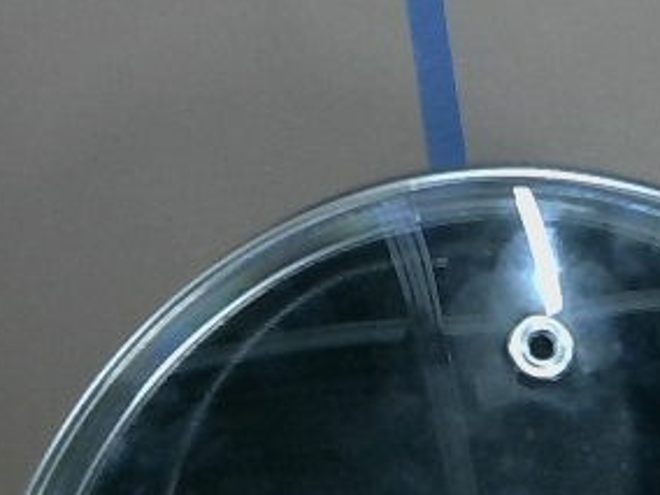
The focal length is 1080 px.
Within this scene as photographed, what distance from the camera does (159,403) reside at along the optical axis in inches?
8.28

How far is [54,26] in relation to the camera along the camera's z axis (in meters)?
0.28

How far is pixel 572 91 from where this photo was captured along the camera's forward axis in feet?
0.91

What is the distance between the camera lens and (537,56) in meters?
0.28

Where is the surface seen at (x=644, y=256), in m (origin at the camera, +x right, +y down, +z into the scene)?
(0.061, 0.002, 0.207)

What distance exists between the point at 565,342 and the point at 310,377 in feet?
0.17

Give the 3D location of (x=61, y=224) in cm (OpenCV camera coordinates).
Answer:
(-6.7, -0.6, 28.0)

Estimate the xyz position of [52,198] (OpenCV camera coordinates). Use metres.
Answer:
(-0.069, -0.013, 0.280)

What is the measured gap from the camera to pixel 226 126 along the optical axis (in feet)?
0.92

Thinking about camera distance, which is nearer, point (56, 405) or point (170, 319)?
point (170, 319)

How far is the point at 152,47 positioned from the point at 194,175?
0.114ft

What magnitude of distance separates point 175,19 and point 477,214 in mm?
115

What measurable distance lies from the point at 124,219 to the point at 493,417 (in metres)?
0.11

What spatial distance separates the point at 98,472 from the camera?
0.683 ft

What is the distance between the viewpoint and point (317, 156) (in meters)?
0.28

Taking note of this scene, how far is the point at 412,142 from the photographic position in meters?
0.28

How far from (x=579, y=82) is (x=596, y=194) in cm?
8.6

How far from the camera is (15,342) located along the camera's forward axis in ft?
0.92
